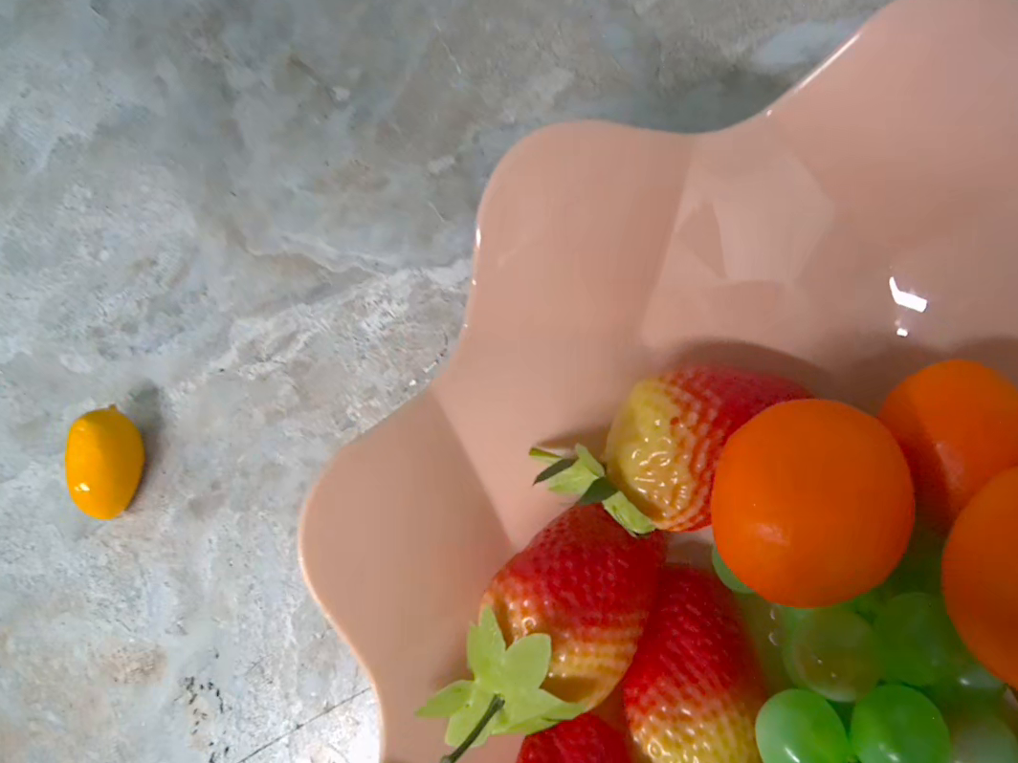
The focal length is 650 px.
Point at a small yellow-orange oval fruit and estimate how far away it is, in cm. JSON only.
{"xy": [105, 456], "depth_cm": 23.9}
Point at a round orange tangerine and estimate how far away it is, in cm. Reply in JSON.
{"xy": [813, 484], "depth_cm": 14.0}
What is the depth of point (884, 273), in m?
0.173
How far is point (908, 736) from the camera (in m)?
0.133
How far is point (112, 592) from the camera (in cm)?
25.6
